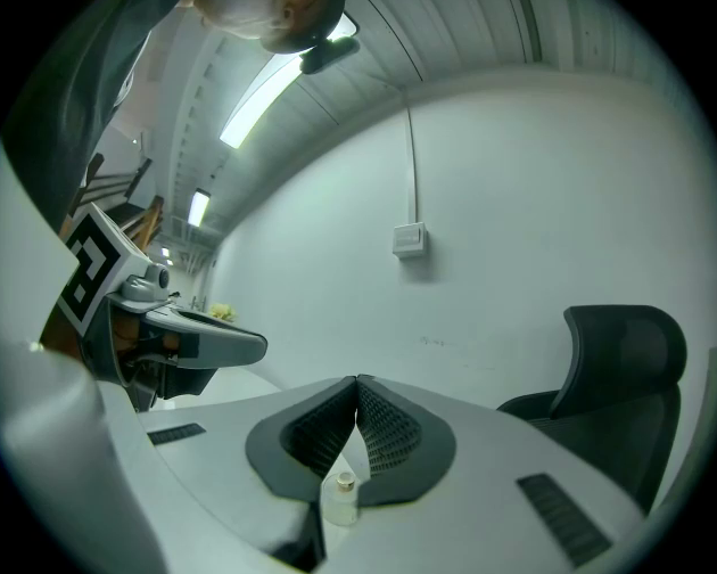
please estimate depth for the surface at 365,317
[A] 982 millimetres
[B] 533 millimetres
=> [B] 533 millimetres
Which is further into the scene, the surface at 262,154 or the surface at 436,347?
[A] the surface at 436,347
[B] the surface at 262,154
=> [B] the surface at 262,154
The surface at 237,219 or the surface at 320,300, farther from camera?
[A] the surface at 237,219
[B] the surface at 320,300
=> [A] the surface at 237,219
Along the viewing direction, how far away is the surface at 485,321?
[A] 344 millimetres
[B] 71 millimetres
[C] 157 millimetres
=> [A] 344 millimetres
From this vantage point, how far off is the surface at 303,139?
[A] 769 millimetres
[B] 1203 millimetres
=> [B] 1203 millimetres
